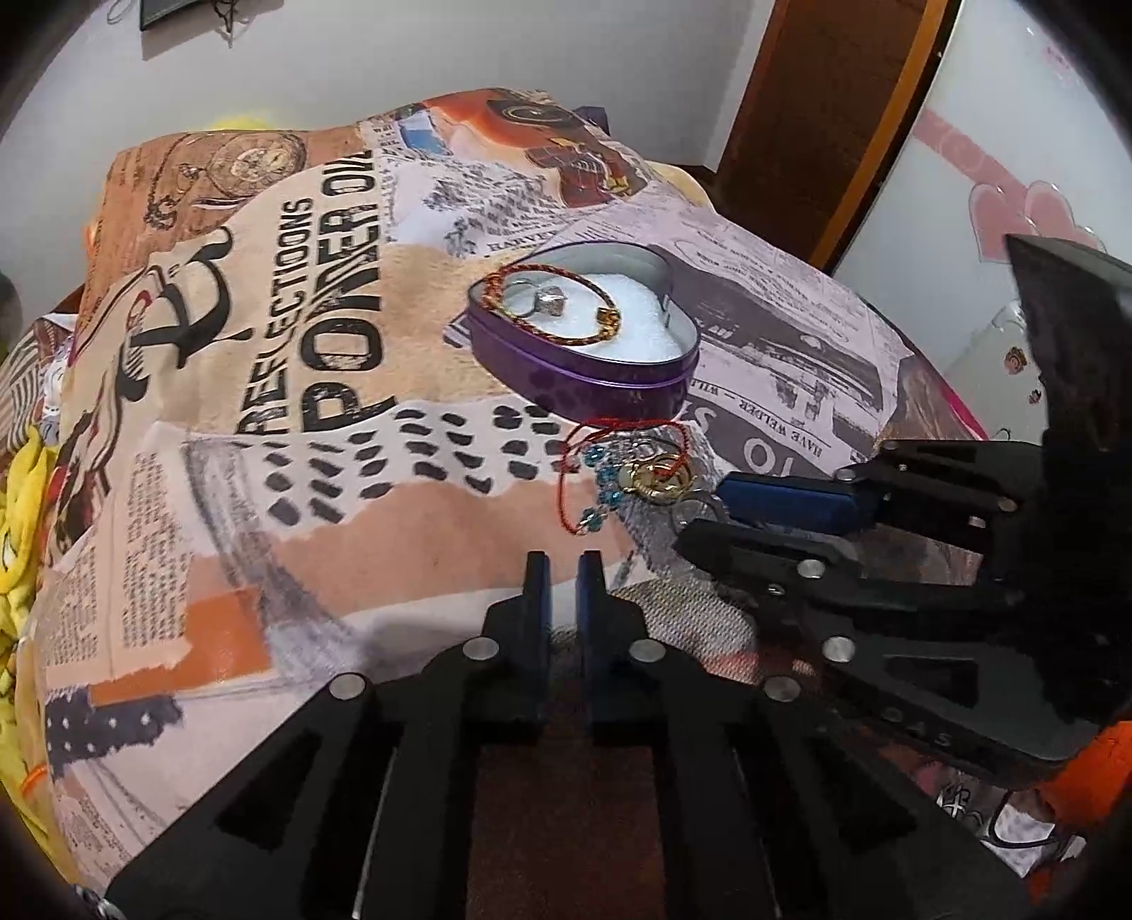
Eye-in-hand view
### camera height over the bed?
115 mm

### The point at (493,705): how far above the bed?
31 mm

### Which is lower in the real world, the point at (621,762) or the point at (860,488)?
The point at (621,762)

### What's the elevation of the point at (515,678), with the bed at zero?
29 mm

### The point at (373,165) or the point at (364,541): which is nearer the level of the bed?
The point at (364,541)

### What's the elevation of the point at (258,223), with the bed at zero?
19 mm

